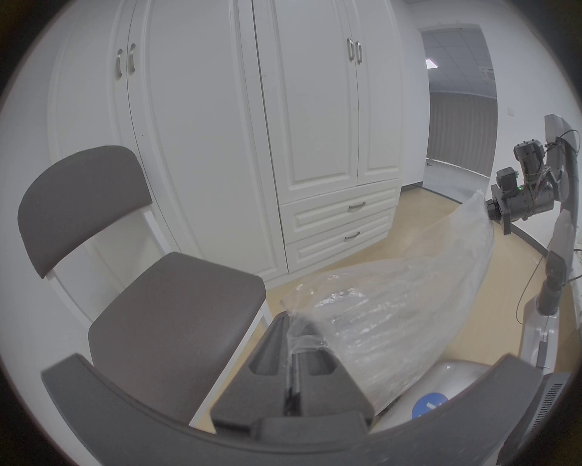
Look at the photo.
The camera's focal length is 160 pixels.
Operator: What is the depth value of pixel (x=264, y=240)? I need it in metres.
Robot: Approximately 0.636 m.
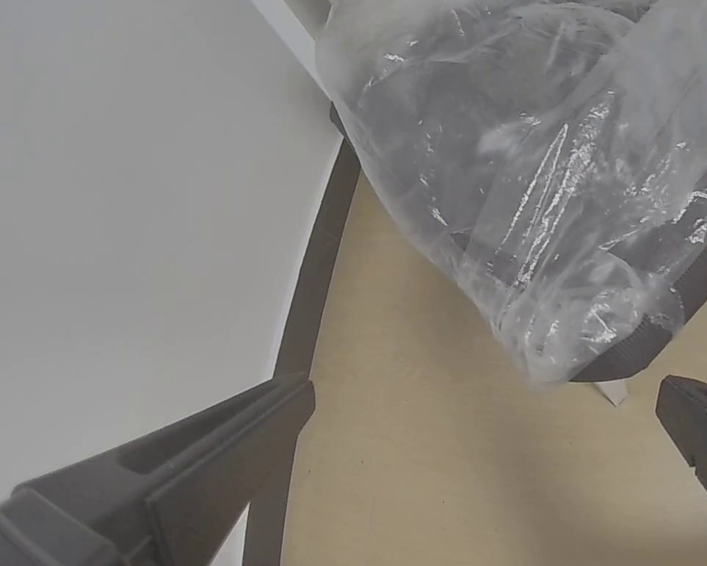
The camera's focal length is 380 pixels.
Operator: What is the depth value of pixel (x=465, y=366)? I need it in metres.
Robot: Approximately 0.630 m.
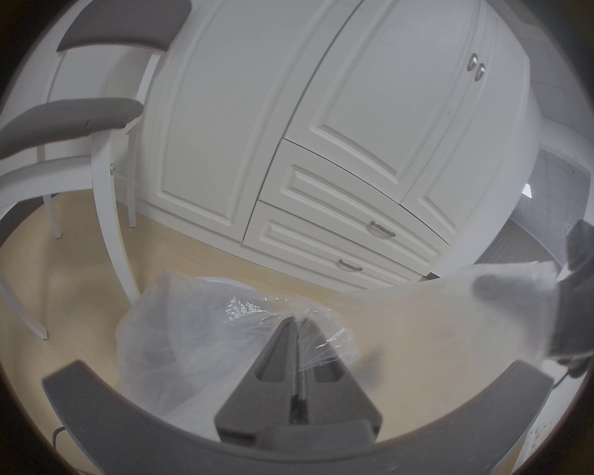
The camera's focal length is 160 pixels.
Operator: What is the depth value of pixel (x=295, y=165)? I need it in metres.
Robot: Approximately 0.398 m.
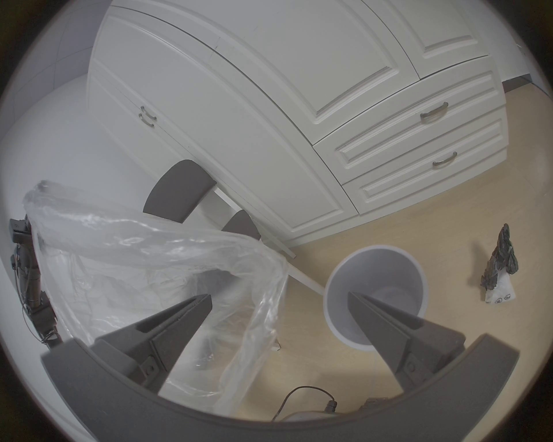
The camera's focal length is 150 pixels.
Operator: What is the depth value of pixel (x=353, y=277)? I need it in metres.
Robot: Approximately 0.374 m.
